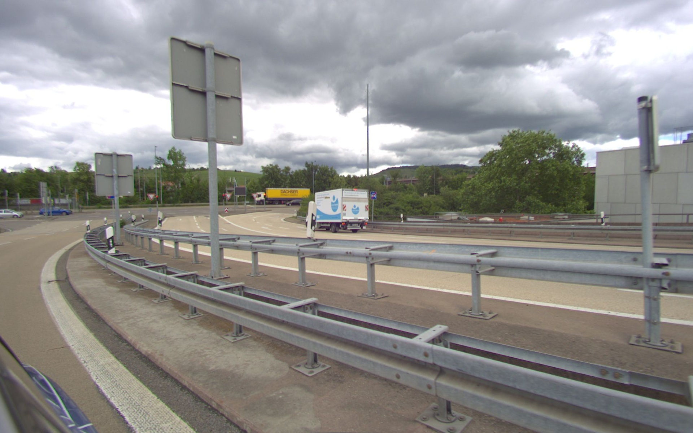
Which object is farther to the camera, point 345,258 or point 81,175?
point 81,175

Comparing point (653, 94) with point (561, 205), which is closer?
point (653, 94)

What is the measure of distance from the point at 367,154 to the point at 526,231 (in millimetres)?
57655

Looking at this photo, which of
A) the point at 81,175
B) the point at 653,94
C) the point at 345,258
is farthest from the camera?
the point at 81,175

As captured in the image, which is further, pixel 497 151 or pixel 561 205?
pixel 497 151

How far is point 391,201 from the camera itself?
2907 inches

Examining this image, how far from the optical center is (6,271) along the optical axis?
34.8 feet

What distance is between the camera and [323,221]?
1052 inches

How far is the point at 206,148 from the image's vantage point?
5.81 meters

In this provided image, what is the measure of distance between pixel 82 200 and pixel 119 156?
8120 cm

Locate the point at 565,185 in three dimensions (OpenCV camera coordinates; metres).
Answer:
(35.07, -4.51, 56.23)

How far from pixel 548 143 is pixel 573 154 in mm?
3866

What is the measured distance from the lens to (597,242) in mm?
14744

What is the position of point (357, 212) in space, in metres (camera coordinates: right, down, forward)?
(1.08, -0.17, 24.09)

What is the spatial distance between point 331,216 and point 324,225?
2363 millimetres

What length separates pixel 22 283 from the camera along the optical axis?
873cm

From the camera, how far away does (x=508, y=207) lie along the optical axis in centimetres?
6065

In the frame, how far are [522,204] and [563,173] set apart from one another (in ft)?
21.3

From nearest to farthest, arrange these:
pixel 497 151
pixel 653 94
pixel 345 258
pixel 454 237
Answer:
pixel 653 94
pixel 345 258
pixel 454 237
pixel 497 151

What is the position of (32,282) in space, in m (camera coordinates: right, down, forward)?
(-7.56, 1.59, 8.82)

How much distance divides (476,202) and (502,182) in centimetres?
688

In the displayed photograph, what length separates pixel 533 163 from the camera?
4992 cm

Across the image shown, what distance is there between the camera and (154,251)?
464 inches
